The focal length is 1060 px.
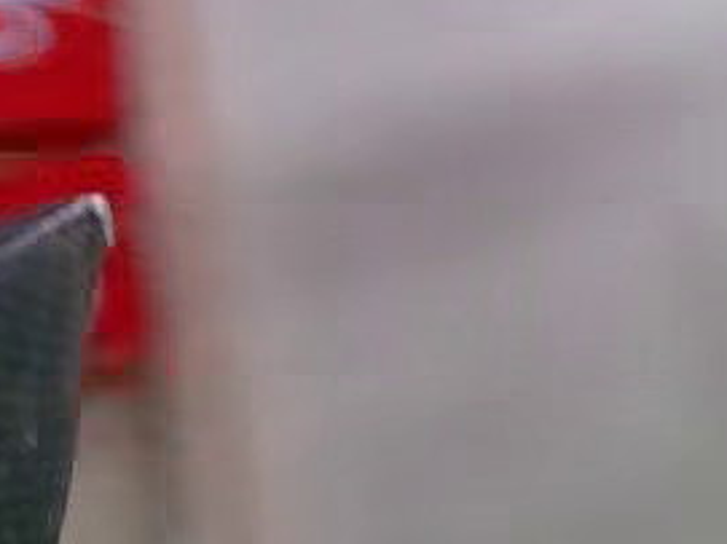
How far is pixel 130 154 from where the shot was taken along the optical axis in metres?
0.146

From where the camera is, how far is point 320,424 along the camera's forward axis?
0.470 ft

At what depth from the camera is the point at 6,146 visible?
144mm

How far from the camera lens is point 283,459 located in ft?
0.460

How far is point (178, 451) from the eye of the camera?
137 millimetres

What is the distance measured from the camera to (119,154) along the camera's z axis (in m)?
0.145

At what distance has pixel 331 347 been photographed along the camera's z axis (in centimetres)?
14.8

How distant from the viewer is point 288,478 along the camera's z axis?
0.139 m
